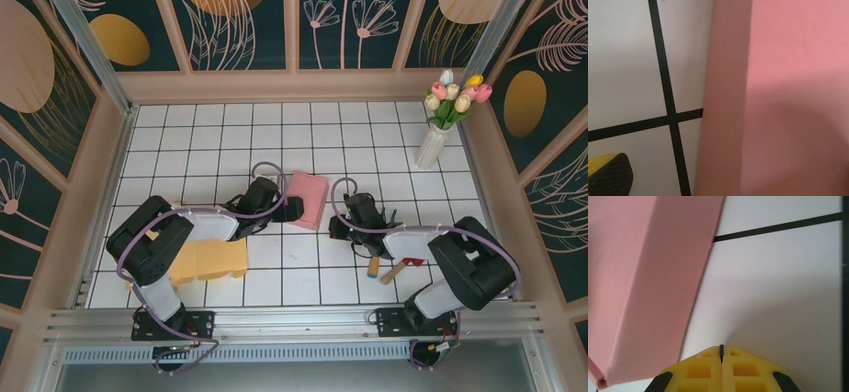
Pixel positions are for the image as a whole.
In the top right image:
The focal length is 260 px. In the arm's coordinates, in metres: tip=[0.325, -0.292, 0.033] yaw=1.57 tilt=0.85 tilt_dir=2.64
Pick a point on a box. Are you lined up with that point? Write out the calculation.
Box: at (823, 64)
Spot straight below the gripper: (746, 166)
Gap right in the picture ≈ 0.028 m
Gap up in the picture ≈ 0.039 m
Picture right, in the arm's axes = (cos(yaw), sin(yaw)) = (cos(1.57), sin(1.57)) = (0.001, 1.000)
Picture up, in the arm's axes = (-sin(yaw), cos(yaw)) = (-1.000, 0.001)
Move = gap right × picture right + gap up × picture up = 0.028 × (0.001, 1.000) + 0.039 × (-1.000, 0.001) = (-0.039, 0.028) m
Target = tip + move = (0.325, -0.292) + (-0.039, 0.028) = (0.286, -0.264) m
Length of the move = √((-0.039)² + 0.028²) = 0.048 m
Lined up (within 0.02 m)? 0.048 ≥ 0.02, so no
